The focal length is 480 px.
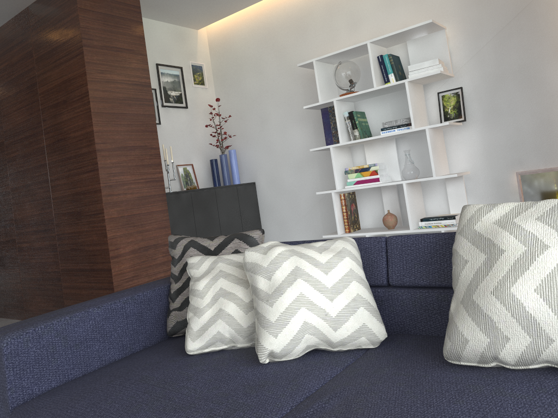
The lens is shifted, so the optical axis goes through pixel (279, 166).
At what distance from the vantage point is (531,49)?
322cm

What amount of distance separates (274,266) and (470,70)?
2585 mm

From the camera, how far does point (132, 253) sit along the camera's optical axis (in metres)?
3.48

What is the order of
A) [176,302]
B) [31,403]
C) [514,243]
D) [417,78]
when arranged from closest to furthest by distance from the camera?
[514,243] < [31,403] < [176,302] < [417,78]

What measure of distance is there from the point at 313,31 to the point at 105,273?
8.58ft

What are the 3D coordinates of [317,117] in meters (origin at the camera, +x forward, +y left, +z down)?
(4.27, -0.34, -0.43)

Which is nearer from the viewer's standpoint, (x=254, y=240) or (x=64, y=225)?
(x=254, y=240)

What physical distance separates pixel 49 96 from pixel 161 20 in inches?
53.5

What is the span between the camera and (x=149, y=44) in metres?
4.43

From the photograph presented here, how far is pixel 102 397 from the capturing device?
1329 millimetres

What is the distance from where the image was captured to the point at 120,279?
337 centimetres

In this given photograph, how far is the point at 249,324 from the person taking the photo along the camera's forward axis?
1550 millimetres

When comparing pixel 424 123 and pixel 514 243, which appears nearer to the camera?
pixel 514 243

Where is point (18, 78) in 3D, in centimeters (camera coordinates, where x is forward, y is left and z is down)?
(401, 217, -73)

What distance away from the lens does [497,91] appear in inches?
132

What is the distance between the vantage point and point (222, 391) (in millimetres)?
1276

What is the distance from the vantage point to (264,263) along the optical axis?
5.08 feet

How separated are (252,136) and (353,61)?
1.28 m

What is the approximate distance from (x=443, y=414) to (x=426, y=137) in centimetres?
292

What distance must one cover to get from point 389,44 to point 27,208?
3253 mm

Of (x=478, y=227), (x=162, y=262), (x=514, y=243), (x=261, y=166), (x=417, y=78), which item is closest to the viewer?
(x=514, y=243)

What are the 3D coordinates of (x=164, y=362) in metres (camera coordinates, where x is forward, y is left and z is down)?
(1.53, 0.36, 0.62)

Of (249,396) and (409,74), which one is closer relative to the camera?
(249,396)
